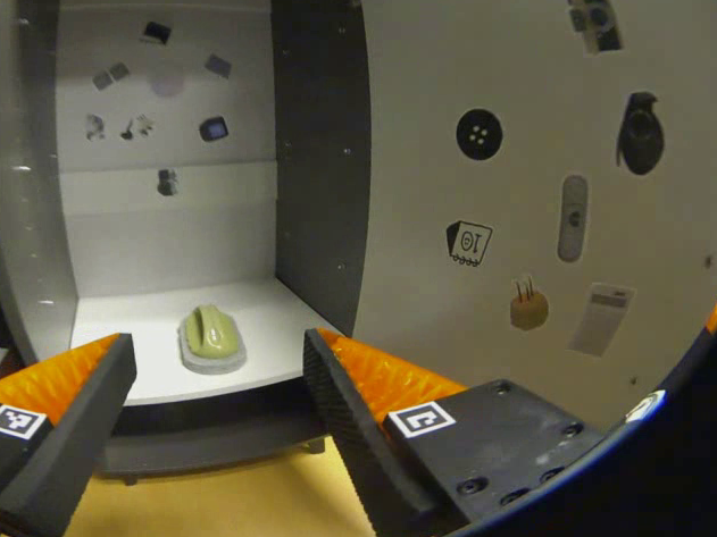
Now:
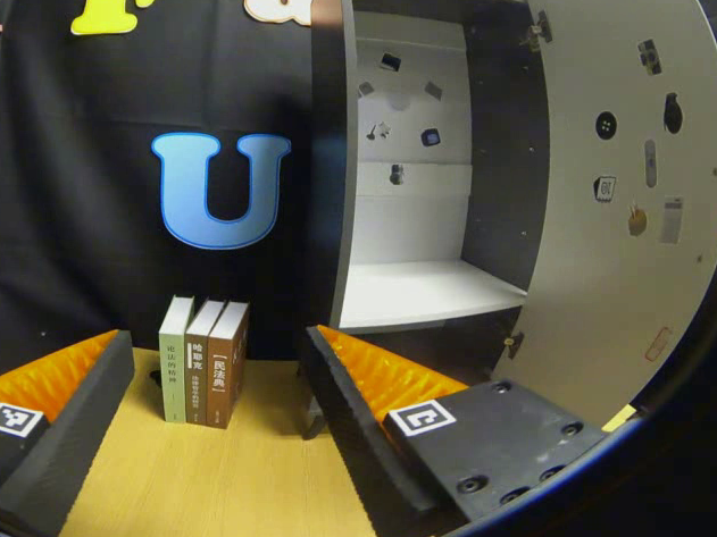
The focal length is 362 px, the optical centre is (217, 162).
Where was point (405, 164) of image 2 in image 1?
[178, 167]
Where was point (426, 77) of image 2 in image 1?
[208, 50]
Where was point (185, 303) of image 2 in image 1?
out of view
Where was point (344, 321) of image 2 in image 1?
hidden
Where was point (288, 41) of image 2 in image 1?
hidden
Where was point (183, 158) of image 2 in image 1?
out of view
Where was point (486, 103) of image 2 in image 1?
[292, 80]
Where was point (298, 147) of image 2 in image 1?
hidden
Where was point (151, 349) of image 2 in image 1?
out of view
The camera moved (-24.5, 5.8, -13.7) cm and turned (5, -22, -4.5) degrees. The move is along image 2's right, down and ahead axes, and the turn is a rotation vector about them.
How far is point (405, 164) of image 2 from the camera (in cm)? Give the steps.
Same point in image 1: (178, 167)
Lens distortion: too large to triangulate
Depth ≈ 68.9 cm
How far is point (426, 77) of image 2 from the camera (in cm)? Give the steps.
Same point in image 1: (208, 50)
Lens distortion: too large to triangulate
Depth ≈ 68.6 cm
